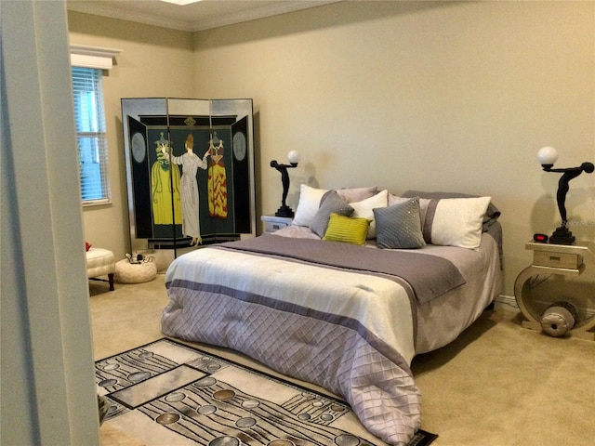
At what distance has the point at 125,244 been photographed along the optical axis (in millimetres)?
5617

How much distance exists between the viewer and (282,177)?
203 inches

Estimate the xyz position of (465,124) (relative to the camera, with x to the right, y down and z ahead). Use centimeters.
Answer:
(138, -82, 419)

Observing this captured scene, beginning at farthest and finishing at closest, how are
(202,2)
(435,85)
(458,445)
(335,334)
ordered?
(202,2) → (435,85) → (335,334) → (458,445)

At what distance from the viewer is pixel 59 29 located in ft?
1.71

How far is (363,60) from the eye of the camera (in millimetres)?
4699

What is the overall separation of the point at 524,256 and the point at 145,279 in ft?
11.6

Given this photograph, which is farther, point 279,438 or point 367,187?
point 367,187

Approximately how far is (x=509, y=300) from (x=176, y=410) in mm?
2780

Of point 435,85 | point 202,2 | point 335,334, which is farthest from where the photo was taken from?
point 202,2

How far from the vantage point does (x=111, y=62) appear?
5.21 metres

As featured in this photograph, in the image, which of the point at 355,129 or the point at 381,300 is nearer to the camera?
the point at 381,300

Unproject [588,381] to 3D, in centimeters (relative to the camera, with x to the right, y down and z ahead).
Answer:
(165, 90, 288)

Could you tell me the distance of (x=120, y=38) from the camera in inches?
210

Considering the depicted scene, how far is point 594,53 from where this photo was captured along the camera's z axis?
356 centimetres

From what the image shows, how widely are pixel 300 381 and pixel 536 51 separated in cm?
295

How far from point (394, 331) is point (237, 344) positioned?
1.10 metres

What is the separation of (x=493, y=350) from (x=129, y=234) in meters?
3.90

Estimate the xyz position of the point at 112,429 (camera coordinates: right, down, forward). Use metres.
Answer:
(-0.43, 0.48, 1.17)

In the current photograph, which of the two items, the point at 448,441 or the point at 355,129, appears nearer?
the point at 448,441

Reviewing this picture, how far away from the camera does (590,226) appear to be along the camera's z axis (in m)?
3.69

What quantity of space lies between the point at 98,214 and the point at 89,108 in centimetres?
108

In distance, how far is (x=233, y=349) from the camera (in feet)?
10.9
